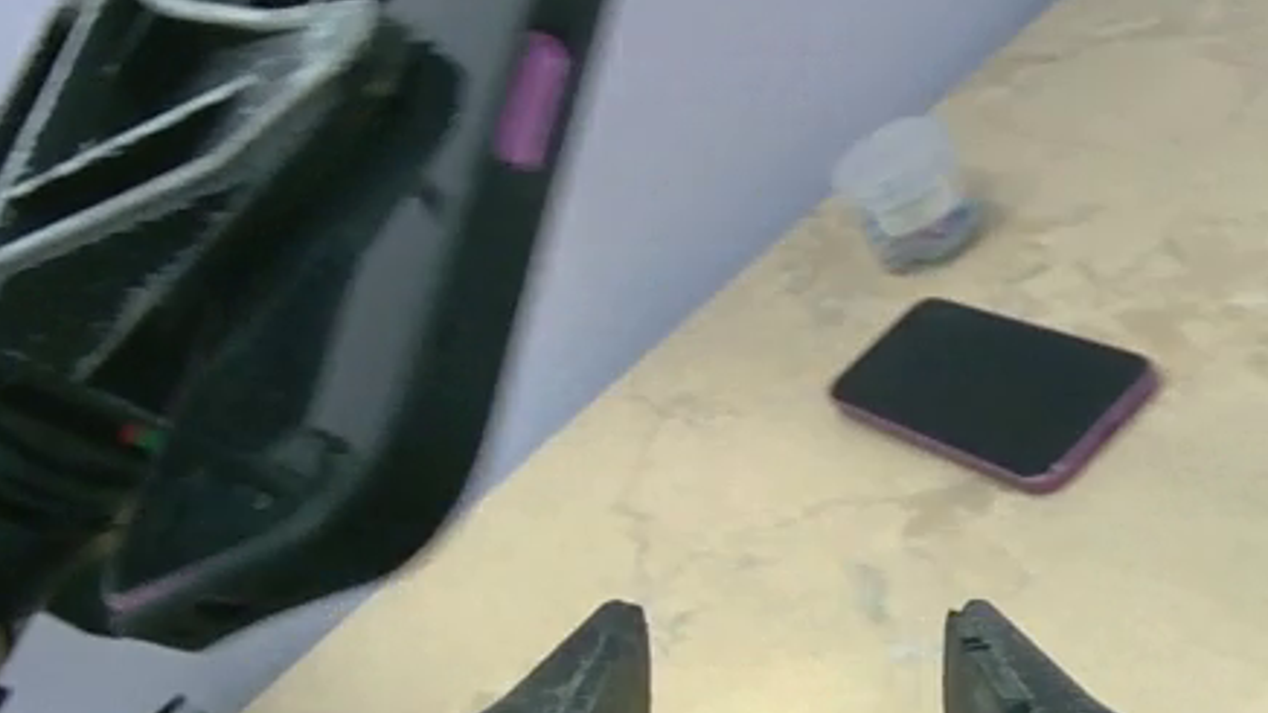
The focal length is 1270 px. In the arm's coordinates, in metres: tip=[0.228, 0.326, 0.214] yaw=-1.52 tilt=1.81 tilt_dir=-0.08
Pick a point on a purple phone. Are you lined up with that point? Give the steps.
Purple phone: at (987, 388)
Spot straight below the gripper: below the picture
Error right in the picture ≈ -0.013 m
Error up in the picture ≈ 0.328 m
Picture right, in the arm's axes = (cos(yaw), sin(yaw)) = (cos(-1.52), sin(-1.52)) = (0.051, -0.999)
Picture up, in the arm's axes = (-sin(yaw), cos(yaw)) = (0.999, 0.051)
Move = error right * picture right + error up * picture up = -0.013 * (0.051, -0.999) + 0.328 * (0.999, 0.051) = (0.327, 0.030) m
Target = tip + move = (0.228, 0.326) + (0.327, 0.030) = (0.555, 0.356) m
Distance to move = sqrt(0.327^2 + 0.030^2) = 0.328 m
Lined up (within 0.02 m)? 0.328 >= 0.02, so no
